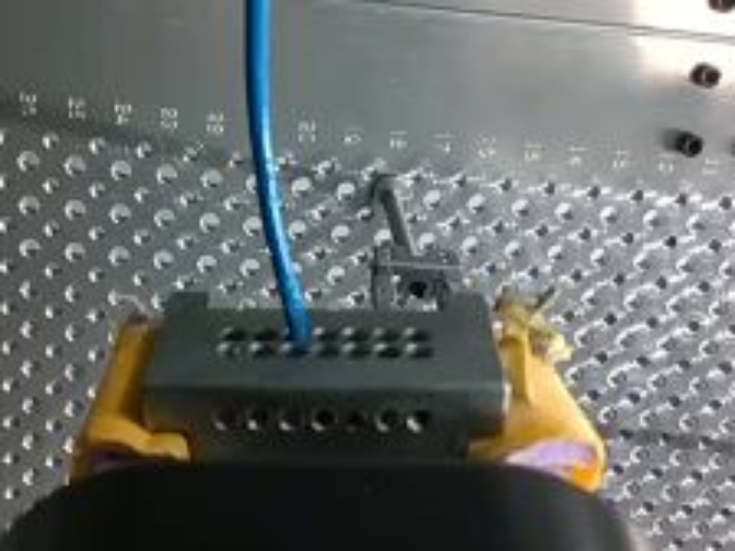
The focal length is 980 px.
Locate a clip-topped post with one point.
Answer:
(411, 267)

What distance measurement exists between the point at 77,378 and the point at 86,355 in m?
0.014

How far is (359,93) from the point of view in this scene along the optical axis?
427 mm

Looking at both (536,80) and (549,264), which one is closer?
(536,80)

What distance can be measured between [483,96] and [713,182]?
11.2 centimetres

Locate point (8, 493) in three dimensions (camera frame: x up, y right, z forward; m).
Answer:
(-0.110, -0.180, 0.484)

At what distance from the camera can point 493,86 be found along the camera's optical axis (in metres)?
0.429

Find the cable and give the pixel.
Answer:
(264,93)

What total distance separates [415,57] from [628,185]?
0.370ft

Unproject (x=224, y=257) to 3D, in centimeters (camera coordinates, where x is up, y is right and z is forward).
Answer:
(0.8, -6.5, 44.7)

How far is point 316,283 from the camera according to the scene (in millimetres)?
453

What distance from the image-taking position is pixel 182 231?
0.442 meters

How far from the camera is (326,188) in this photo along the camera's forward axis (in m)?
0.440

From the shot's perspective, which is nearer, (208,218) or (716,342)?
(208,218)

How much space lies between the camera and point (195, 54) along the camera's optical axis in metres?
0.417

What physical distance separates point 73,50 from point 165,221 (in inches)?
3.27

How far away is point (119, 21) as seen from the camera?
41.1 centimetres

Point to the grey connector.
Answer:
[319,388]

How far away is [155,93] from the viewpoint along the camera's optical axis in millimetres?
422
